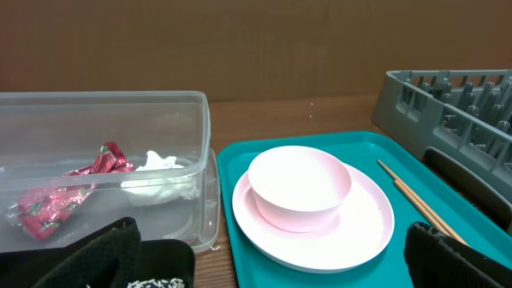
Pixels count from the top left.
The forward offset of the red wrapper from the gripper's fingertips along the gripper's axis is 12 cm.
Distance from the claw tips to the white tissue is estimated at 17 cm.
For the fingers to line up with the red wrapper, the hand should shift 20 cm to the left.
